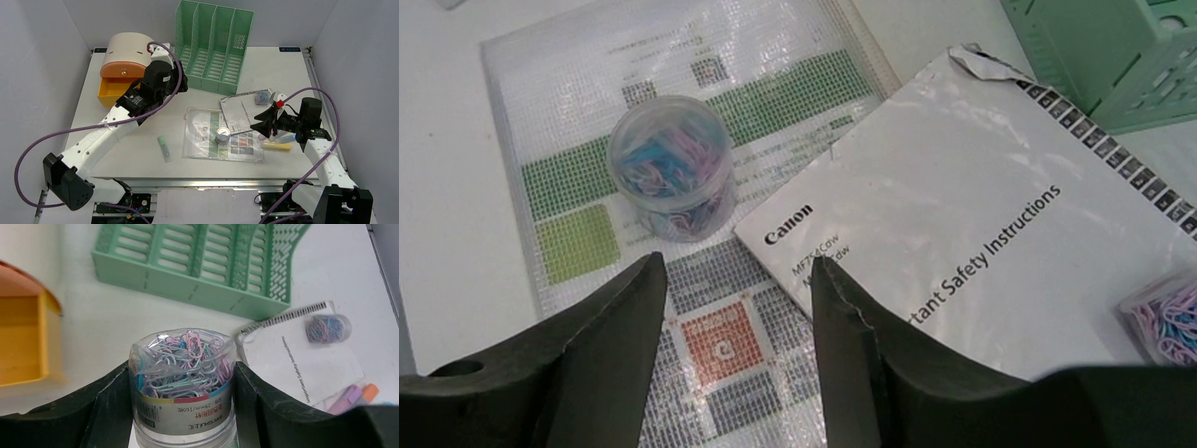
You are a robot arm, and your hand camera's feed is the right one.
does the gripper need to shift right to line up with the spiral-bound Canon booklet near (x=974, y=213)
yep
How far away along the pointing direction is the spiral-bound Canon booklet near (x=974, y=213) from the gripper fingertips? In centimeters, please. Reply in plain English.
The remaining forward travel before the fingers are even with the spiral-bound Canon booklet near (x=974, y=213) is 9.8 centimeters.
